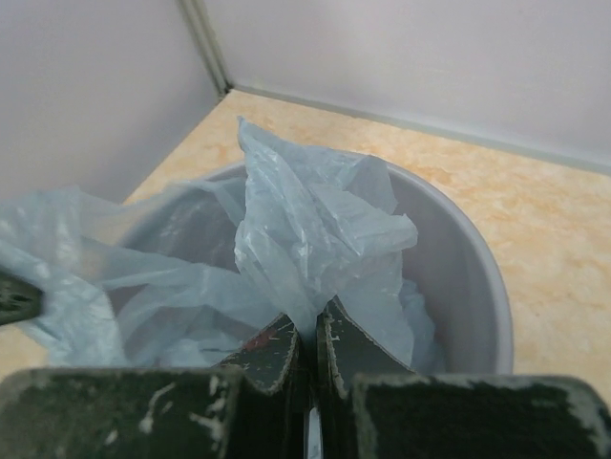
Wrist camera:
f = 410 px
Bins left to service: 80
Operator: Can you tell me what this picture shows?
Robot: A dark gripper is holding a bunched-up, pale blue translucent plastic bag over a round grey bin on a beige, marbled floor, with pale panels behind it.
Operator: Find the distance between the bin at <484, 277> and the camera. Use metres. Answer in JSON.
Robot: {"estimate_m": 0.214}
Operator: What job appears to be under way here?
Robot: It looks like a bag is being handled in a bin, either being taken out or put in.
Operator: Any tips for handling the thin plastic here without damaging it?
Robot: Grip a gathered bunch of it and pull slowly so it doesn't tear.
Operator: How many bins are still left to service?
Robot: 80 bins
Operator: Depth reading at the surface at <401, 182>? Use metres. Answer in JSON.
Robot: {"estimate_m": 0.261}
